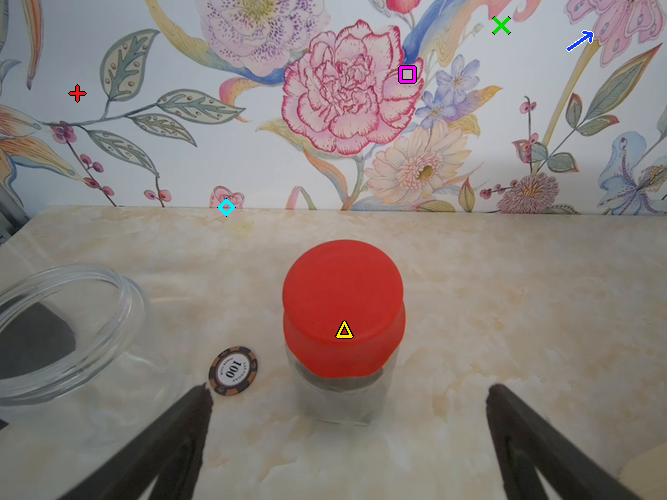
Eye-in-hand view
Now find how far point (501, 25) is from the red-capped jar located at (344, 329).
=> roughly 332 mm
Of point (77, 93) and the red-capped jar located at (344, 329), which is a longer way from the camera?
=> point (77, 93)
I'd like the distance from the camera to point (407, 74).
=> 301 mm.
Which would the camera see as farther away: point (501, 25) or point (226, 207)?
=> Point (226, 207) is further away.
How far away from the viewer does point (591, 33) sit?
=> It's roughly 276 mm from the lens.
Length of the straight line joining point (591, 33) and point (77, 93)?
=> It's about 551 mm.
